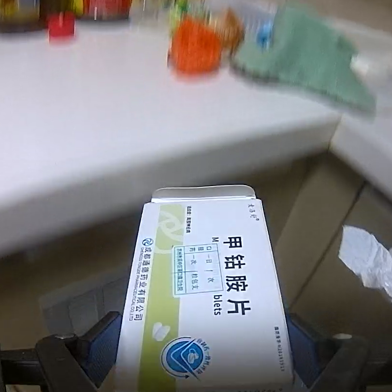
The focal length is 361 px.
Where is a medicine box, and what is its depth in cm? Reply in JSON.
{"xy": [208, 308], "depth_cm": 14.6}
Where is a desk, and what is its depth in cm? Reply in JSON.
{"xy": [97, 129], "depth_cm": 24.2}
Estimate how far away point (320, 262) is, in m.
0.463
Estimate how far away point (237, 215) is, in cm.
19.2
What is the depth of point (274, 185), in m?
0.399
